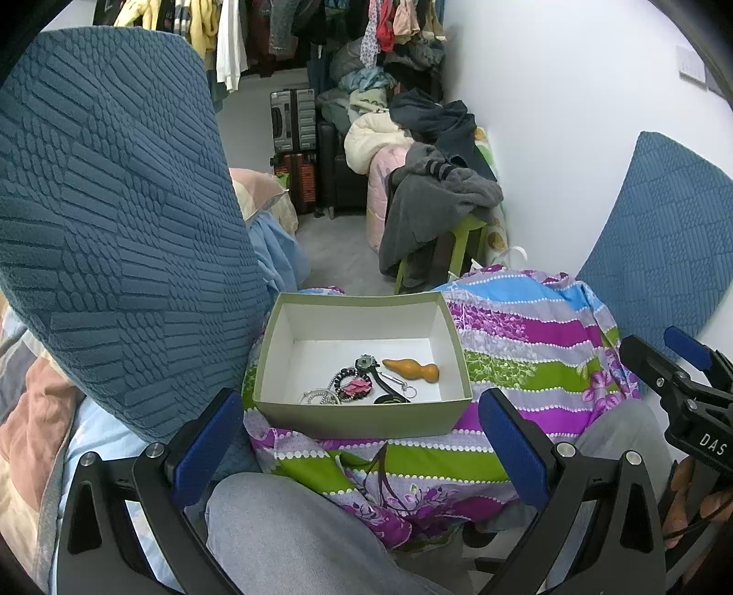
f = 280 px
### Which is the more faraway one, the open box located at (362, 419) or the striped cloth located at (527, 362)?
My answer is the striped cloth.

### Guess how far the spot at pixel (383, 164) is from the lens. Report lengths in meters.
Roughly 1.134 m.

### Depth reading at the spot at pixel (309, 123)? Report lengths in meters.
1.375 m from the camera.

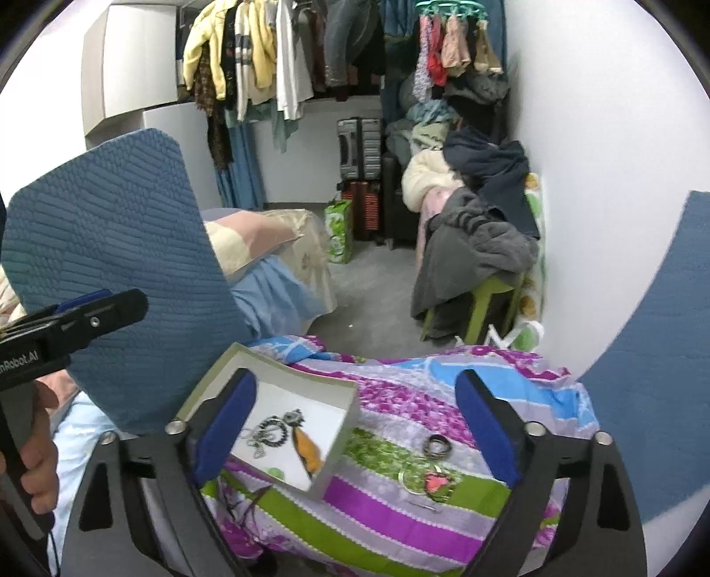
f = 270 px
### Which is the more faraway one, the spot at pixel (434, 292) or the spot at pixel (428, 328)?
My answer is the spot at pixel (428, 328).

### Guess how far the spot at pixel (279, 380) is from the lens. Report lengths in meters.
Roughly 0.478 m.

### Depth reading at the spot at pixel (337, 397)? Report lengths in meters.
0.436 m from the camera.

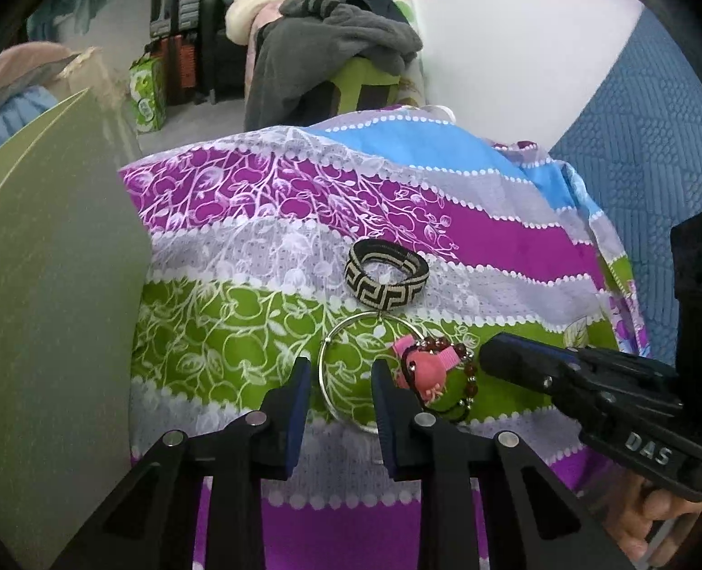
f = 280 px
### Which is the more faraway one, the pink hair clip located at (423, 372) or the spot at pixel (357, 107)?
My answer is the spot at pixel (357, 107).

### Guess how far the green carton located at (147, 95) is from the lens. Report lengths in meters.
Roughly 0.742 m.

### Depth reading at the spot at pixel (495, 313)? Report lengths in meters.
0.177 m from the camera.

